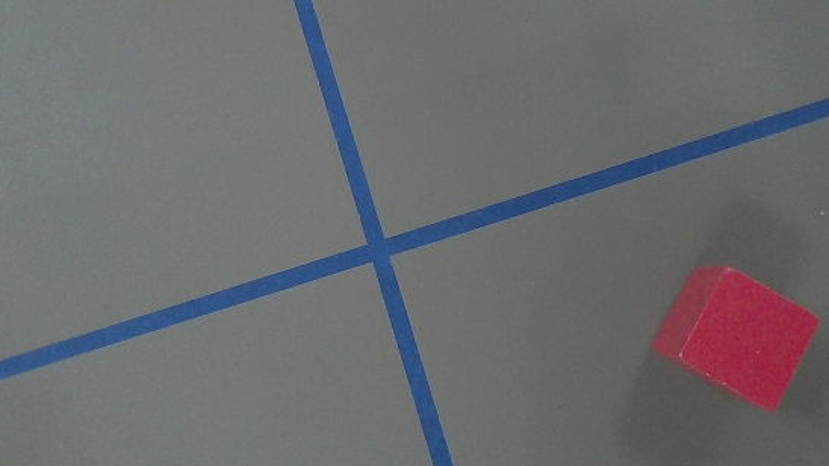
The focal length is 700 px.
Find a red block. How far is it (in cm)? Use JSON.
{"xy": [729, 329], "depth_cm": 33.4}
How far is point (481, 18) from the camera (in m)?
0.407
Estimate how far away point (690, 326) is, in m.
0.339
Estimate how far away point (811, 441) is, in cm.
37.1
